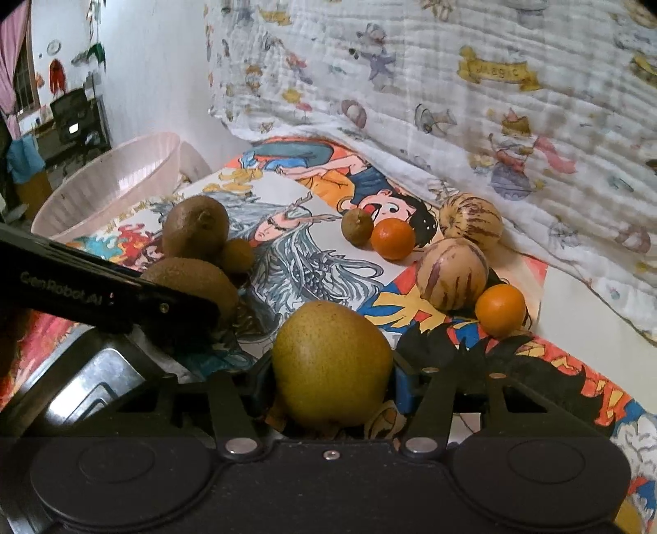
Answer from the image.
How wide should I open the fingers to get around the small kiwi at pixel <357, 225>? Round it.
Something like 3cm.

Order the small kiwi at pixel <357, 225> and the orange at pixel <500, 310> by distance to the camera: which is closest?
Going with the orange.

